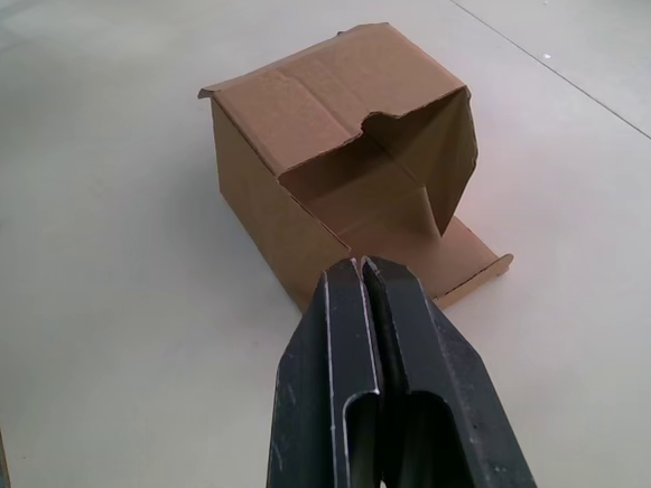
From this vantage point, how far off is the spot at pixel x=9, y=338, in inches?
8.7 inches
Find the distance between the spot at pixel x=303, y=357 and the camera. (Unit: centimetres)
6.5 centimetres
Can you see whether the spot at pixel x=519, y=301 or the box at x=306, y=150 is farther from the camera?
The spot at pixel x=519, y=301
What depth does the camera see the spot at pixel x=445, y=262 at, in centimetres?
23.5 centimetres
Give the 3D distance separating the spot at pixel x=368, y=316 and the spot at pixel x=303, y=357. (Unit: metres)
0.012 metres
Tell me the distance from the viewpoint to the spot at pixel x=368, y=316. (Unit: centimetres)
7.0 centimetres
